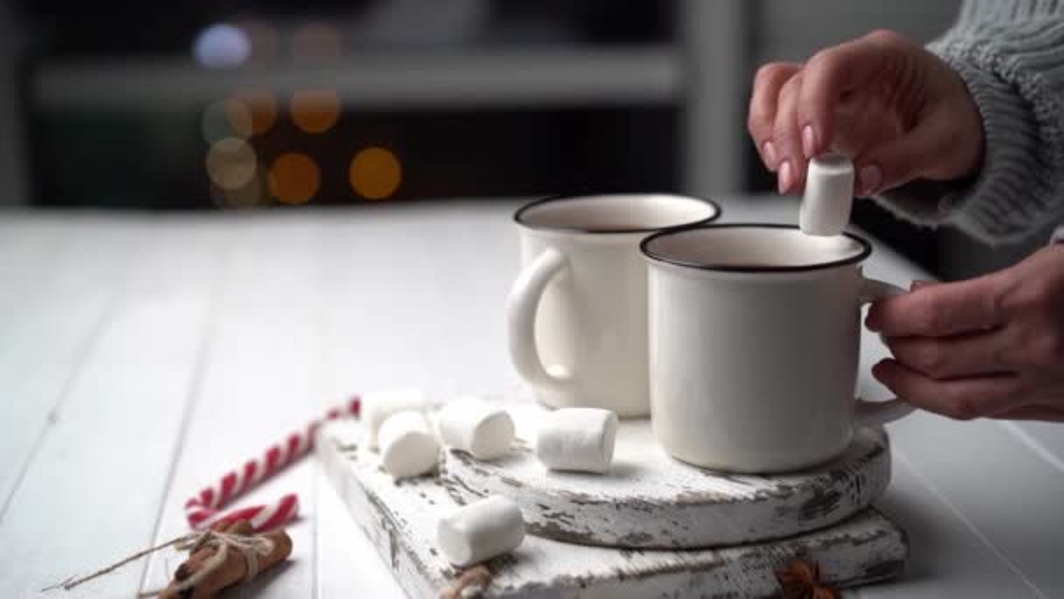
- distant one of the white enamel mug at (758, 344), the striped candy cane at (254, 475): the striped candy cane
- which nearer the surface at (779, 363) vs the surface at (184, 396): the surface at (779, 363)
- greater camera distance (the surface at (620, 479), the knitted cuff at (996, 170)): the knitted cuff at (996, 170)
- the surface at (832, 76) camera depth: 0.706 meters
- Distance (the surface at (184, 396), the white enamel mug at (758, 344)): 0.324 meters
